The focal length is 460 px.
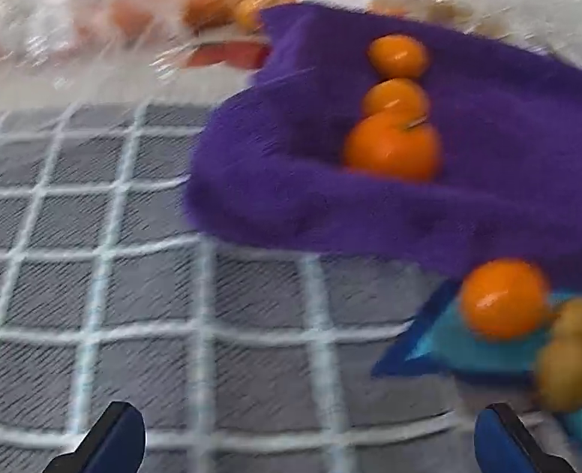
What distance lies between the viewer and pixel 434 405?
0.468 feet

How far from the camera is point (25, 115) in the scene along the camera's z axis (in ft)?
0.742

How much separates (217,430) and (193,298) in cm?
5.0

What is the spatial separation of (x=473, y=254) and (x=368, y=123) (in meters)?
0.072

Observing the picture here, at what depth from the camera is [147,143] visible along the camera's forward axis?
22.4 cm

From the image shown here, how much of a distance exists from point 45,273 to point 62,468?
0.374 feet

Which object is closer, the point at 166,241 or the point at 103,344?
the point at 103,344

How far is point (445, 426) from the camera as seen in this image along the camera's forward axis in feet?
0.449

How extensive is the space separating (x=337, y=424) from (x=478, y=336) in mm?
68

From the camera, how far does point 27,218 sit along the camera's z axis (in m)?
0.188

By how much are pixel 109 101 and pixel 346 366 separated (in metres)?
0.194

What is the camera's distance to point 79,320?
0.155 m

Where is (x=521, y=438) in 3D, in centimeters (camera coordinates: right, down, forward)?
(4.9, 4.2, 8.2)

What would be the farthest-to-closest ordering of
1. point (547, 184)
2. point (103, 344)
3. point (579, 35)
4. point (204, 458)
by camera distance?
1. point (579, 35)
2. point (547, 184)
3. point (103, 344)
4. point (204, 458)

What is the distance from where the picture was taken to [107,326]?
154mm

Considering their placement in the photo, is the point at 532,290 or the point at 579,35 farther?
the point at 579,35

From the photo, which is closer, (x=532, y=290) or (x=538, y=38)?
(x=532, y=290)

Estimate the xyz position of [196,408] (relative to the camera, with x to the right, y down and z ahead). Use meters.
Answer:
(-0.030, 0.053, 0.135)

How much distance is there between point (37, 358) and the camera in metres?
0.143

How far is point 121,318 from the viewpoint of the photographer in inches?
6.15

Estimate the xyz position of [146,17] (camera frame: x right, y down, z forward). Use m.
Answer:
(-0.092, -0.140, 0.261)

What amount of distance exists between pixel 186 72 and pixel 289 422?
0.243 m

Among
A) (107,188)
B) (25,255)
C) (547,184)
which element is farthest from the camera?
(547,184)
